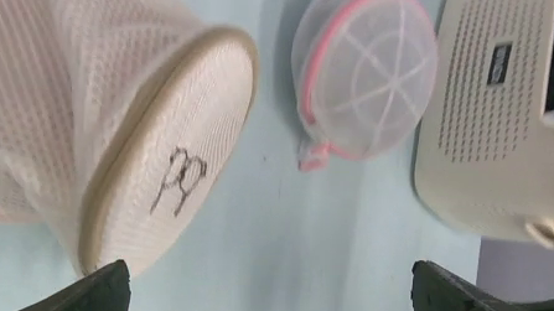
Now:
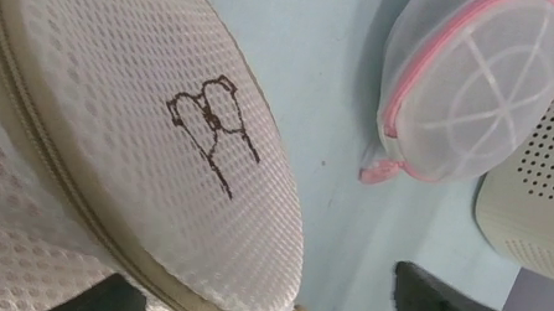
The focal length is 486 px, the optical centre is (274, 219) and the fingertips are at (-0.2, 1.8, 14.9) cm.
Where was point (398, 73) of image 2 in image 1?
[303, 72]
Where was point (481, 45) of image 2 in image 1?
[358, 36]
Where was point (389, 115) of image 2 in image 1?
[305, 106]
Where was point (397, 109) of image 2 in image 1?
[309, 99]
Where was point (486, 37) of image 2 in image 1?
[360, 30]
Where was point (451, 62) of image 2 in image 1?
[339, 54]
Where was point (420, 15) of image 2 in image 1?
[309, 27]
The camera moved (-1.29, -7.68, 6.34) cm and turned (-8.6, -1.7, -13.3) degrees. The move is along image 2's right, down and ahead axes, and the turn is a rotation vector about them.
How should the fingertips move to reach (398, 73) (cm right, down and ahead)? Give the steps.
In image 1: (303, 72)
Lens distortion: small
Corrected for the turn = (303, 72) rotated by (8.6, 1.7, 13.3) degrees = (363, 1)
Shift in y = 1 − 73 = -72 px
Pixels from centre = 1 − 219 = -218 px
Depth = (focal length × move down − pixels from centre × move ahead) / shift = (486 × (-7.68) − (-218) × 6.34) / (-72) = (-3732.48 − (-1382.12)) / (-72) = -2350.36 / (-72) = 32.6 cm
Right of the camera = (x − centre x) × depth / focal length = (398 − 274) × 32.6 / 486 = 8.3 cm
Down from the camera = (y − centre y) × depth / focal length = (73 − 219) × 32.6 / 486 = -9.8 cm
From the fingertips = (right, down, depth) − fingertips = (8.3, -9.8, 32.6) − (-0.2, 1.8, 14.9) = (8.5, -11.6, 17.7) cm
Between the fingers? no
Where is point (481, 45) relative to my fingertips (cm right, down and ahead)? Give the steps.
In image 1: (358, 36)
Lens distortion: small
Corrected for the turn = (358, 36) rotated by (8.6, 1.7, 13.3) degrees = (431, -25)
Shift in y = -25 − 45 = -70 px
Pixels from centre = -25 − 219 = -244 px
Depth = (focal length × move down − pixels from centre × move ahead) / shift = (486 × (-7.68) − (-244) × 6.34) / (-70) = (-3732.48 − (-1546.96)) / (-70) = -2185.52 / (-70) = 31.2 cm
Right of the camera ≈ 13.4 cm
Down from the camera ≈ -11.3 cm
From the fingertips = (right, down, depth) − fingertips = (13.4, -11.3, 31.2) − (-0.2, 1.8, 14.9) = (13.6, -13.1, 16.3) cm
Between the fingers? no
